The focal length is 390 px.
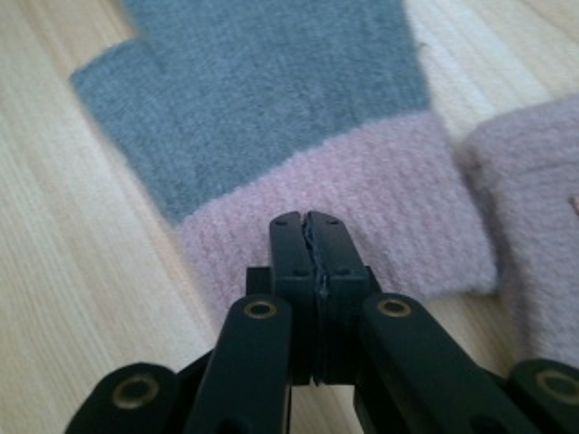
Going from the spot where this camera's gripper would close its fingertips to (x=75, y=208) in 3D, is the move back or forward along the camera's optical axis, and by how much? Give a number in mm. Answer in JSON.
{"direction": "forward", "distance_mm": 22}

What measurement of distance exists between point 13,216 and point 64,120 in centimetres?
3.9

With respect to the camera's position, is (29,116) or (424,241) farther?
(29,116)

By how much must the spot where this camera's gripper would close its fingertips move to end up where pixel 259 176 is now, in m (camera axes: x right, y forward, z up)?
(-0.012, 0.003, 0.018)

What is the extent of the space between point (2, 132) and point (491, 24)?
17.3 centimetres

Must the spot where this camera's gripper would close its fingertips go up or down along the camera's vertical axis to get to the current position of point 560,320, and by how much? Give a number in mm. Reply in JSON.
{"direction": "down", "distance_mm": 19}

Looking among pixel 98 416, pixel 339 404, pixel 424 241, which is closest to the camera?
pixel 98 416

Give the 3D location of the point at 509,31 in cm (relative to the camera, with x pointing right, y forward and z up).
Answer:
(6.7, 12.3, 5.7)

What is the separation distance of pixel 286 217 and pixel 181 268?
4.9cm

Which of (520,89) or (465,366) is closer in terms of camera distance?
(465,366)

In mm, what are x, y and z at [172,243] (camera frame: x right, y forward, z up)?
(-39, 129, -9)

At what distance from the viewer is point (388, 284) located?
94mm

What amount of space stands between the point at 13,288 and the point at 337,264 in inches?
4.86

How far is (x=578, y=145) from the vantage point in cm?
10.8

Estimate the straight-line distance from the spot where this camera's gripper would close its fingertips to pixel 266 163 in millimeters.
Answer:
25

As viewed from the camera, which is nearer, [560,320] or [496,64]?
[560,320]

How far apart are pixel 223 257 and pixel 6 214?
0.092 m

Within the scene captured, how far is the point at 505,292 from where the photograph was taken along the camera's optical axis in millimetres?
110

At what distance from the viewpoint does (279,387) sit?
0.165ft

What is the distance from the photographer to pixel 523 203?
0.106 m

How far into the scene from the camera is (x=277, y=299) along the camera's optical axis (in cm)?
6.9

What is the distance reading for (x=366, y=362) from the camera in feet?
0.230

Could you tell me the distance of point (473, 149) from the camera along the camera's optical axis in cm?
11.5

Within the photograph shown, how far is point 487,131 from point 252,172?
6.9cm

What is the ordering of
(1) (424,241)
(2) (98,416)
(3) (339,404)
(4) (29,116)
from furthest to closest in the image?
1. (4) (29,116)
2. (3) (339,404)
3. (1) (424,241)
4. (2) (98,416)

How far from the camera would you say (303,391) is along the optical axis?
4.73 inches

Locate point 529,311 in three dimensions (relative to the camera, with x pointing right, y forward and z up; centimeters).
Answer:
(6.2, 10.4, -2.5)
